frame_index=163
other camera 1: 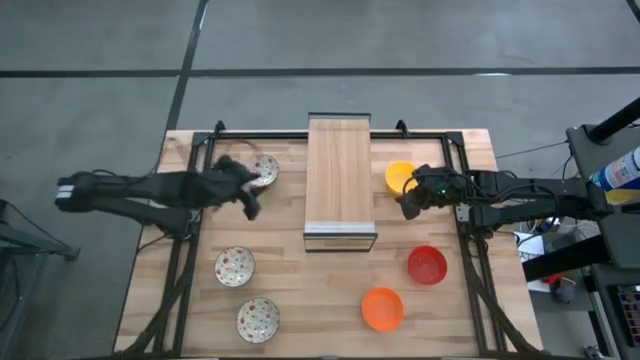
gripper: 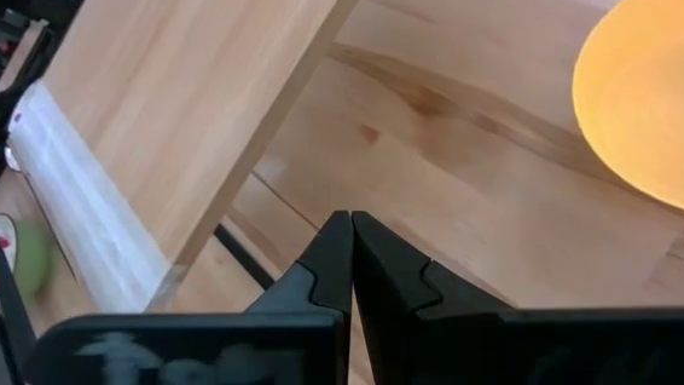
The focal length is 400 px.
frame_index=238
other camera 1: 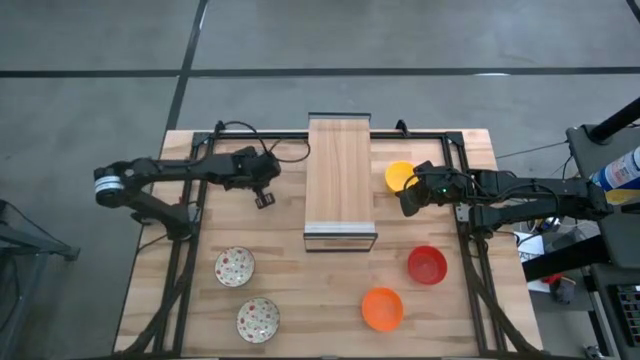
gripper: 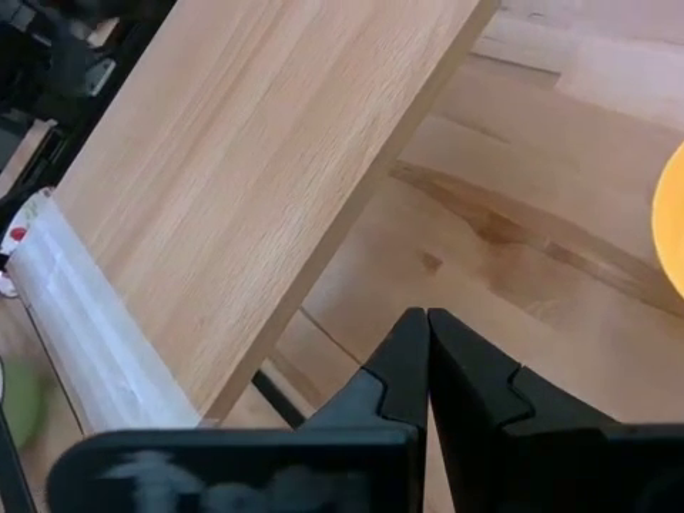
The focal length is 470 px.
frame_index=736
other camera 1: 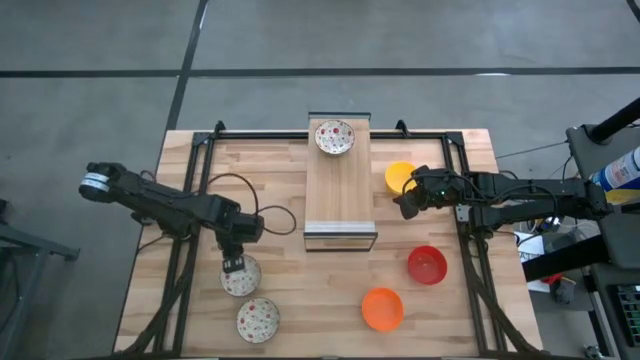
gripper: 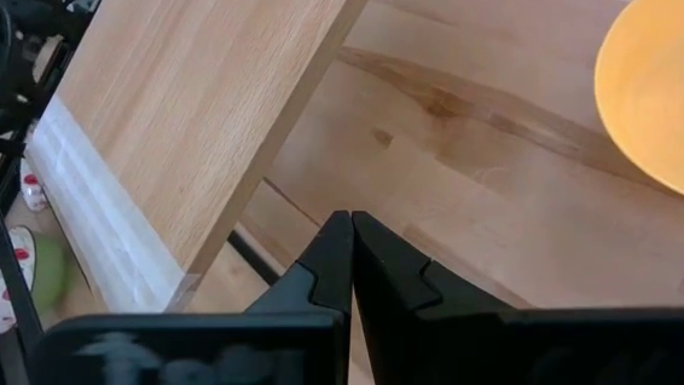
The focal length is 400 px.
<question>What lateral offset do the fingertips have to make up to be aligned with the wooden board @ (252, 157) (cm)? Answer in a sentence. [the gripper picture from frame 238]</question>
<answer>It comes to 6.9cm left.</answer>
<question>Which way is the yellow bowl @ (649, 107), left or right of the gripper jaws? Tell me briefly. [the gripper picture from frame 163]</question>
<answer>Right, judging by the image.</answer>
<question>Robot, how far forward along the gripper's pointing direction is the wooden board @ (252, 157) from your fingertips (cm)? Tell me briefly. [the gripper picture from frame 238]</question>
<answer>About 10.1cm, forward only.</answer>
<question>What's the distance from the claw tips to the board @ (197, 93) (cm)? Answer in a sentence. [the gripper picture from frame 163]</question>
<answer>Distance is 11.0cm.</answer>
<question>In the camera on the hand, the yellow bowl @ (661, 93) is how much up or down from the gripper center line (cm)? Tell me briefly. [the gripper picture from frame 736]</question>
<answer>Around 2.1cm up, I think.</answer>
